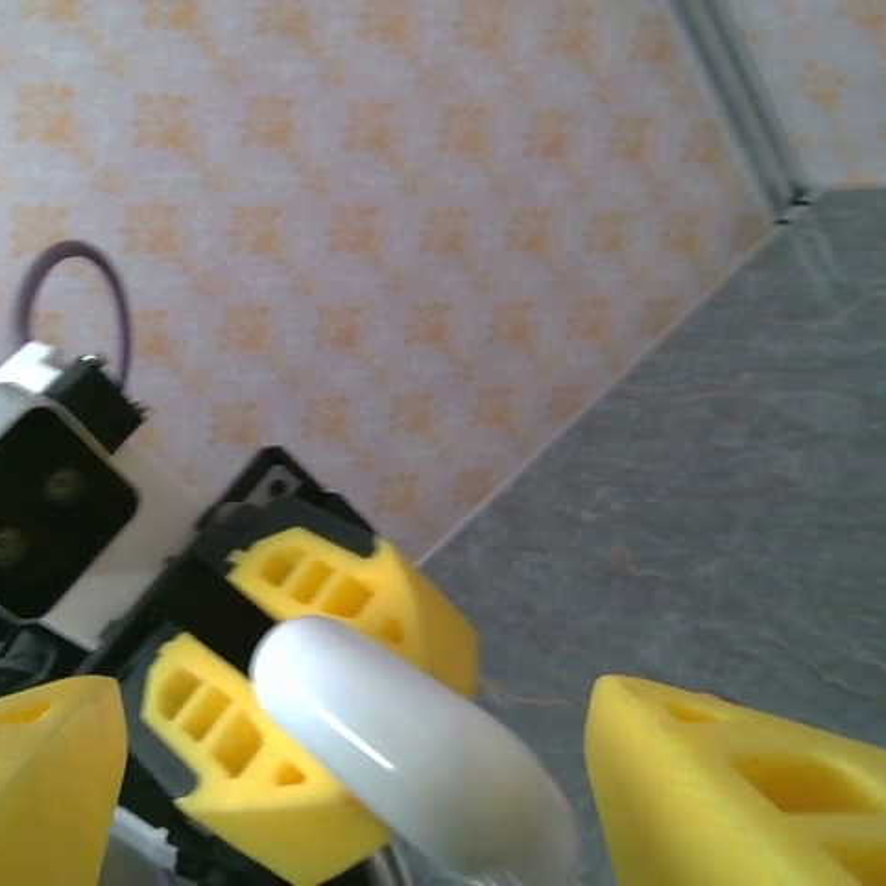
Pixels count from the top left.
- In your own frame, how far and which ways do you need to move to touch the charging case at (410, 748)?
- right by 0.8 centimeters, down by 1.5 centimeters, forward by 0.7 centimeters
